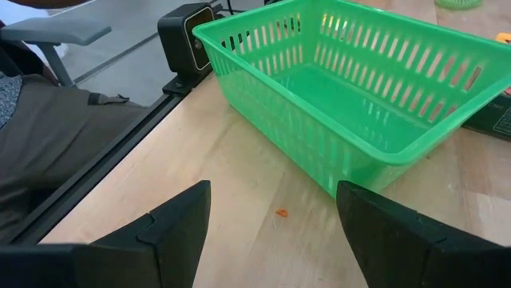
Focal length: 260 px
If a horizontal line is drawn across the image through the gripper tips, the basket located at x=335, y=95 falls above it.
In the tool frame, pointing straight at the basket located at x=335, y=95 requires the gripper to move up.
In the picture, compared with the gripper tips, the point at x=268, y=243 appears lower.
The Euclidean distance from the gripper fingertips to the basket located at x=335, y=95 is 122 mm.
